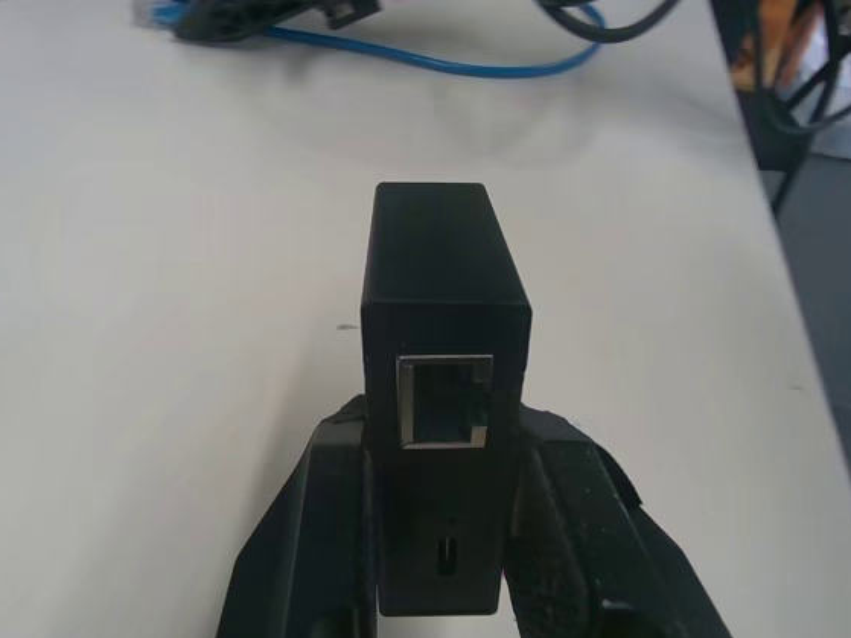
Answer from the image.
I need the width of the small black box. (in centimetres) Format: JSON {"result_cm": 1.9}
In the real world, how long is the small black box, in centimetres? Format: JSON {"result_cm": 7.1}
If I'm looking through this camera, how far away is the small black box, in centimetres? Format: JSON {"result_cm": 7.1}
